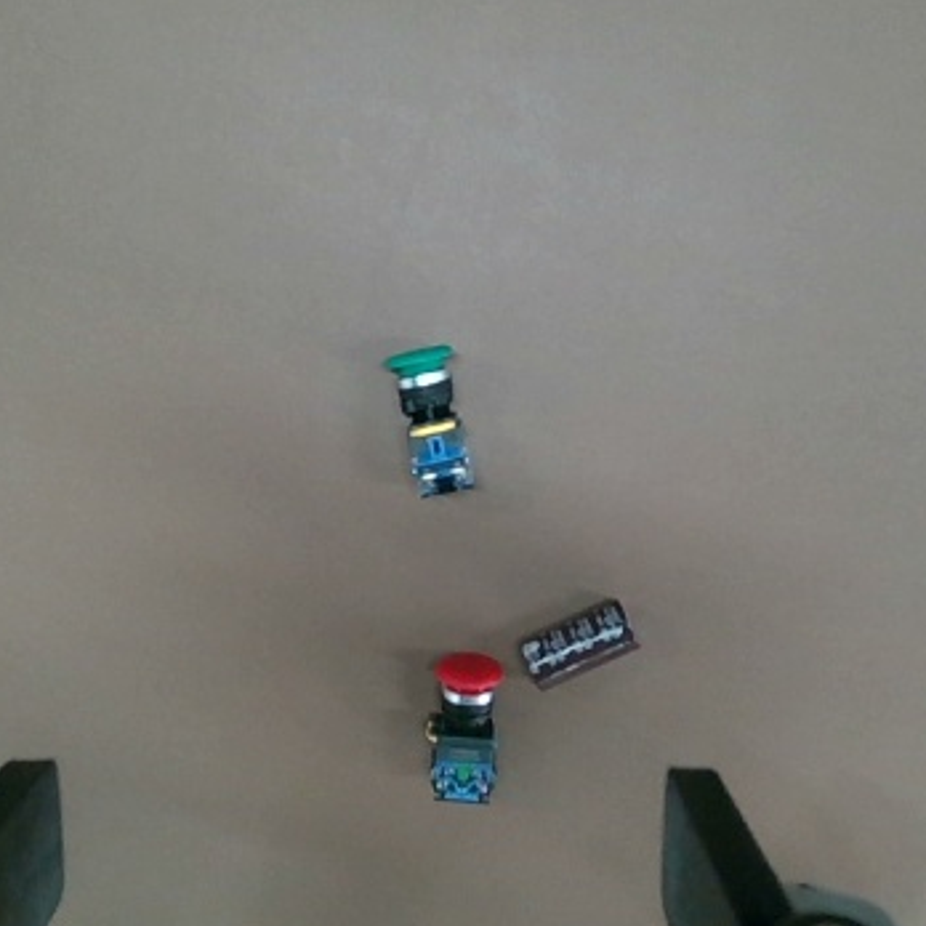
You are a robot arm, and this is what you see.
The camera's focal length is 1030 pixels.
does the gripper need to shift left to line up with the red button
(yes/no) no
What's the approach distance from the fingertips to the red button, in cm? approximately 39 centimeters
